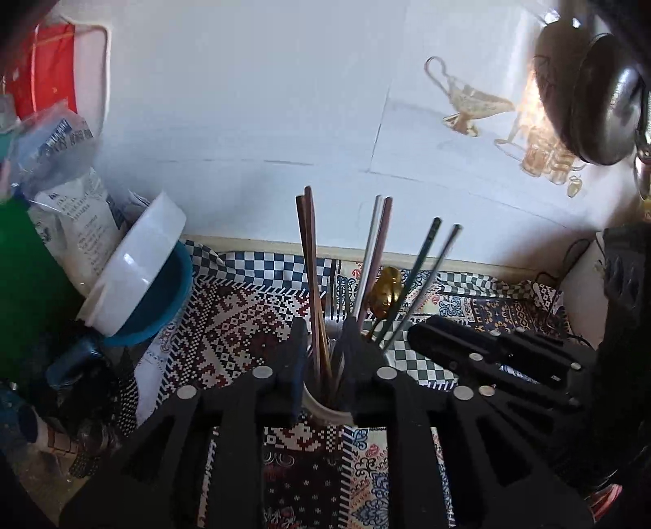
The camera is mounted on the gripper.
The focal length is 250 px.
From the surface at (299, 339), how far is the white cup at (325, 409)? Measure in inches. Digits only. 4.3
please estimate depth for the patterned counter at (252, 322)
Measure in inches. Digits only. 12.4
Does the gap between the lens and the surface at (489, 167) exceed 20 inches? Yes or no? No
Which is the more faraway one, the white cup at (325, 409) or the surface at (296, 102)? surface at (296, 102)
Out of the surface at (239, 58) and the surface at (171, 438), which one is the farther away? surface at (239, 58)
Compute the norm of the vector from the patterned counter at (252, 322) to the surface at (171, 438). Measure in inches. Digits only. 10.9
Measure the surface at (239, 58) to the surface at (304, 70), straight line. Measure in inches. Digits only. 2.8
